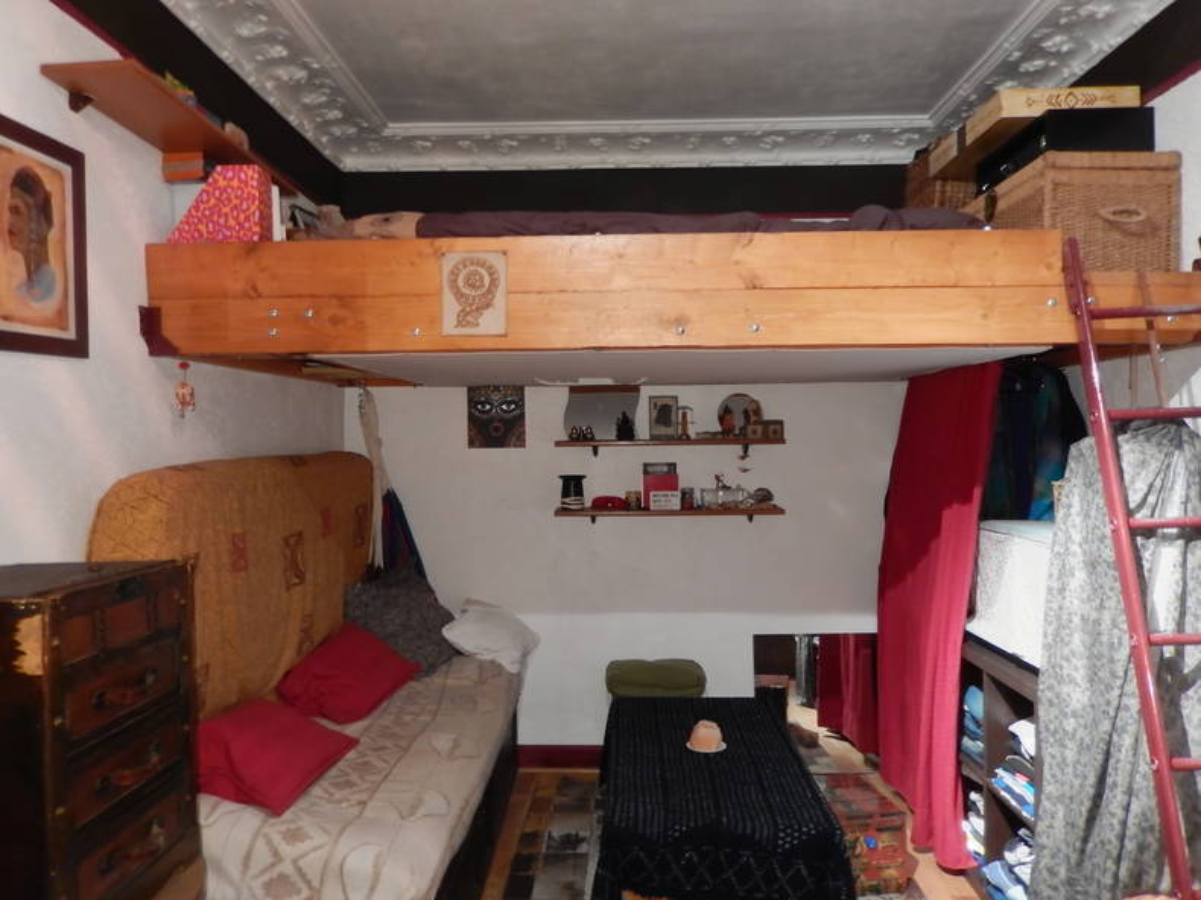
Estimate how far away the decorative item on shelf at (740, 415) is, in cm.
376.3
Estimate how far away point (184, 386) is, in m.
2.240
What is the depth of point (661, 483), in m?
3.544
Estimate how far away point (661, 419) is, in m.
3.611
